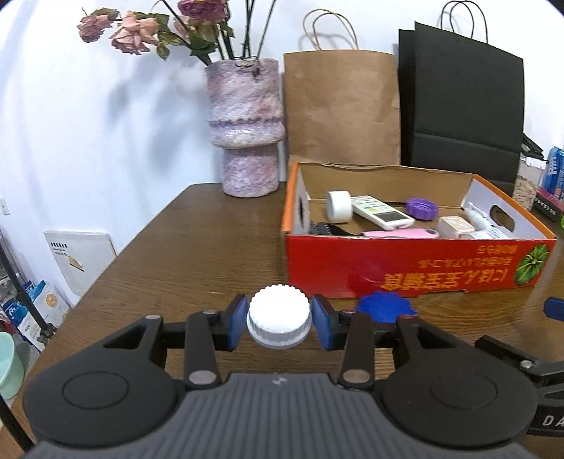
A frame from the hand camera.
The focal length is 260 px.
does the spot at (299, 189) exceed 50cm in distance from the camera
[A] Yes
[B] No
B
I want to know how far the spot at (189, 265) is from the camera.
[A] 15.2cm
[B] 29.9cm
B
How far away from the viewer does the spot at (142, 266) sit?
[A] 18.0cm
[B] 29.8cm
B
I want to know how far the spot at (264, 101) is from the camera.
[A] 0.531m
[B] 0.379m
B
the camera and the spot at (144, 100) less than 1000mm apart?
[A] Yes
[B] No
A
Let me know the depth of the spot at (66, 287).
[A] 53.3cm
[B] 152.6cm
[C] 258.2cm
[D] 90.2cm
D
